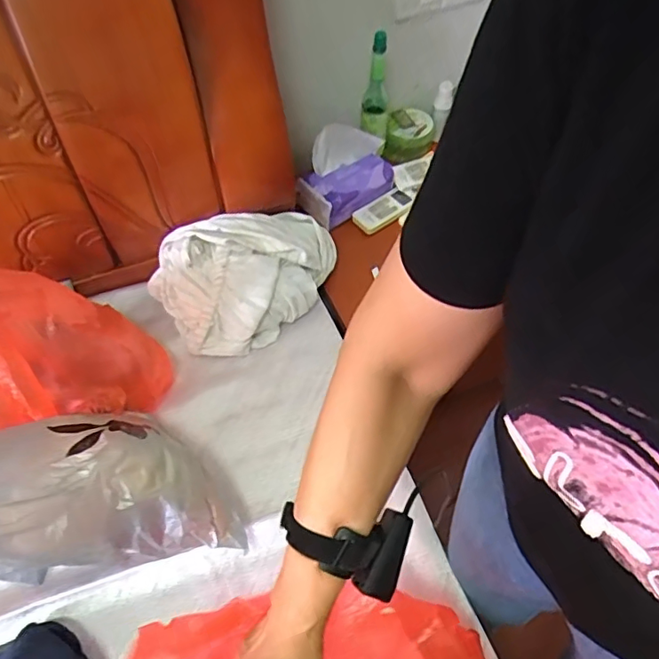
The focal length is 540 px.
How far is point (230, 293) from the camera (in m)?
0.83
